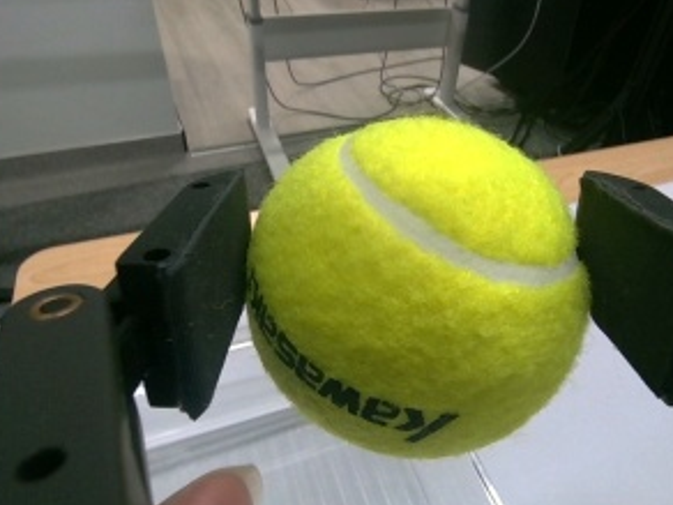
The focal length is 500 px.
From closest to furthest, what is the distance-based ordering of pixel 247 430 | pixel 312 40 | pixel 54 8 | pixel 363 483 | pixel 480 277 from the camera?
pixel 480 277, pixel 363 483, pixel 247 430, pixel 54 8, pixel 312 40

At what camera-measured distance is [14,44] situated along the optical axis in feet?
4.794

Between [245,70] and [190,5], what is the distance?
1.013 metres

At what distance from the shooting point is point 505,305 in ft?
0.248

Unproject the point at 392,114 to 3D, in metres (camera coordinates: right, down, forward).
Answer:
(0.239, -0.576, 2.072)

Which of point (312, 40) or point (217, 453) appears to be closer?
point (217, 453)

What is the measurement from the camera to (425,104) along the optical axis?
2.123 meters

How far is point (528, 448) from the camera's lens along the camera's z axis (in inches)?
10.75

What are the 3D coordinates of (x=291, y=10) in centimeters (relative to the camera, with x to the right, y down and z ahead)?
(-26.1, -144.1, 299.5)

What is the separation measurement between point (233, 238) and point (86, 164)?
1.788 m

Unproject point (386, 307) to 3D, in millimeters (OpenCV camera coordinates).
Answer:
(8, 8, 74)

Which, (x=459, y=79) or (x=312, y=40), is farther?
(x=459, y=79)

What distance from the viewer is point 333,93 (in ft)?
7.200

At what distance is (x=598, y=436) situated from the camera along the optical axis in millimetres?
277

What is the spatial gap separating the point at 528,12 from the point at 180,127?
1.286 m

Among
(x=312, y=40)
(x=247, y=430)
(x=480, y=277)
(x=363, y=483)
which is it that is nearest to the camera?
(x=480, y=277)

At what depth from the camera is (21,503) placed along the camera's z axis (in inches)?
1.91

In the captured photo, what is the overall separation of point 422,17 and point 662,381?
193.0 centimetres

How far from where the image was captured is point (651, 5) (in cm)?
130.1

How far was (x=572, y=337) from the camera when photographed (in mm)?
85

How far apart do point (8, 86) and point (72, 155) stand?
24.9cm

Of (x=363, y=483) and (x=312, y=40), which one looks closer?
(x=363, y=483)

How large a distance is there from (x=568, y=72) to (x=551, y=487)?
1730 mm
